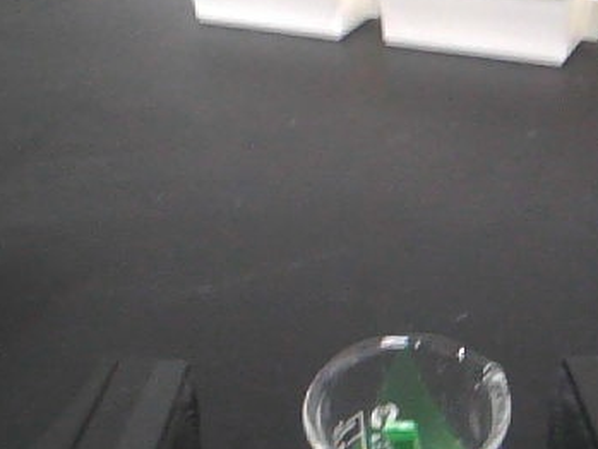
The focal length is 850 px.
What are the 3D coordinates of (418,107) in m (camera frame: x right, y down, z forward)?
(0.072, -0.071, 0.502)

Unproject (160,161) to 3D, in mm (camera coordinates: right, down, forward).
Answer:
(-76, -35, 477)

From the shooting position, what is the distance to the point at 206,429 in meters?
0.302

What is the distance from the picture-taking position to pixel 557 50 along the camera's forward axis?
0.525 metres

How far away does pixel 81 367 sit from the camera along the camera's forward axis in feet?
1.116

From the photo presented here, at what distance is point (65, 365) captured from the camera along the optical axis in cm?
33.9

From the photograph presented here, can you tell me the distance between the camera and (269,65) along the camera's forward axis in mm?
580

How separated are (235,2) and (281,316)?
1.177 ft

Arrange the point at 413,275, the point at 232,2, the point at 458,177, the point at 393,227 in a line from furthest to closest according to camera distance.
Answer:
the point at 232,2 > the point at 458,177 > the point at 393,227 > the point at 413,275

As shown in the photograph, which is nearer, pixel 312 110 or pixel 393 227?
pixel 393 227

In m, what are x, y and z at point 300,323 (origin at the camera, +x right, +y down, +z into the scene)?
(0.001, 0.040, 0.344)

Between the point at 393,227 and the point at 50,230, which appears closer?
the point at 393,227

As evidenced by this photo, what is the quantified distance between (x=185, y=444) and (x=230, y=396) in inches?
8.14

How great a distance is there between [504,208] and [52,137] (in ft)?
0.906

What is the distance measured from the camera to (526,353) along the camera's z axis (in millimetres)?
312

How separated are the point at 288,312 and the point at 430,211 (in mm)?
97

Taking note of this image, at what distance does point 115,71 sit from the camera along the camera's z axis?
1.967ft

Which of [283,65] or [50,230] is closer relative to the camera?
[50,230]

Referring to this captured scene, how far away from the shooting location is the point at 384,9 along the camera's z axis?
1.878 ft

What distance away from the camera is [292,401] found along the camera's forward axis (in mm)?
307

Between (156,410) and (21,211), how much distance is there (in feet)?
1.199

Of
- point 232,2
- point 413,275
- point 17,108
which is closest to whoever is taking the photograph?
point 413,275

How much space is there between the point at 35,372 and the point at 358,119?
23.9 cm
